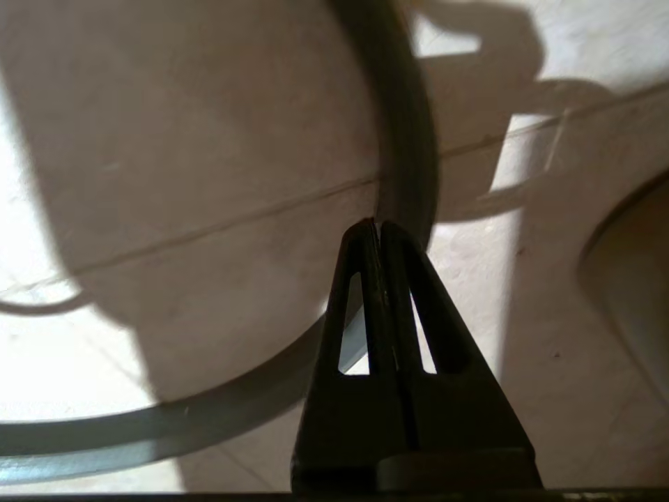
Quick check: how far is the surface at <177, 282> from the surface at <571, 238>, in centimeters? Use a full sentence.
The estimated distance from the surface at <571, 238> to the surface at <177, 282> is 17 cm.

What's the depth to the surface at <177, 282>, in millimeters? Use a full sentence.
The surface at <177, 282> lies at roughly 172 mm from the camera.

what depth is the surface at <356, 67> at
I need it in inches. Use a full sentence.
The range from the camera to the surface at <356, 67> is 5 in.

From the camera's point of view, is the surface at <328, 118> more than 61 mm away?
Yes

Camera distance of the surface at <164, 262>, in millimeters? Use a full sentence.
The distance between the lens and the surface at <164, 262> is 163 mm.

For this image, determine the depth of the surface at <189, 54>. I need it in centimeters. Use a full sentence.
Looking through the camera, the surface at <189, 54> is about 11 cm away.

